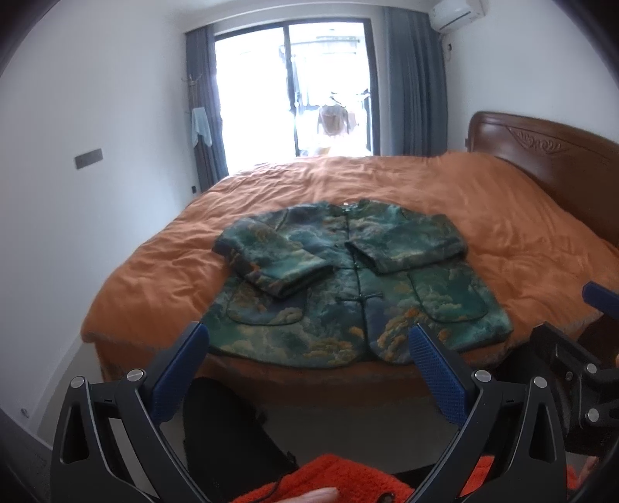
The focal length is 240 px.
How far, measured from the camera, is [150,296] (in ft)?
1.43

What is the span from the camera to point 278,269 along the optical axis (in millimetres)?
470

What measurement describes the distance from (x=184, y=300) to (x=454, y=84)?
297.6 cm

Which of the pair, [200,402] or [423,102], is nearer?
[200,402]

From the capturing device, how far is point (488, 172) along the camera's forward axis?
41.37 inches

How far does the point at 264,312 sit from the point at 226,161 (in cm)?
270.0

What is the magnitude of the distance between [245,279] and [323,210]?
37.4 centimetres

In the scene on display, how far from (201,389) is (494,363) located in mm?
552

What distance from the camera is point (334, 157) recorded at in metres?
1.65

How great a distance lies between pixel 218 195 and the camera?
1.07 metres

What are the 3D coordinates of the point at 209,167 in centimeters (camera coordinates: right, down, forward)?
(-116.6, -103.3, 249.5)

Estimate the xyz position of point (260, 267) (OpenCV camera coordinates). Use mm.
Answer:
(-97, 22, 473)

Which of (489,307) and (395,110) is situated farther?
(395,110)

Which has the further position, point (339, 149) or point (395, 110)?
point (339, 149)

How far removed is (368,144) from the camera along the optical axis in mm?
2741

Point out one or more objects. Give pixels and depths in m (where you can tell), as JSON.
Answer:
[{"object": "green patterned jacket", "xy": [348, 279], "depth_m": 0.449}, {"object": "orange fuzzy cloth", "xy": [341, 480]}, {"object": "bed", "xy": [522, 232]}]

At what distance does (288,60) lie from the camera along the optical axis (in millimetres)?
2102

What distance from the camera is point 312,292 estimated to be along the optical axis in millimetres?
428
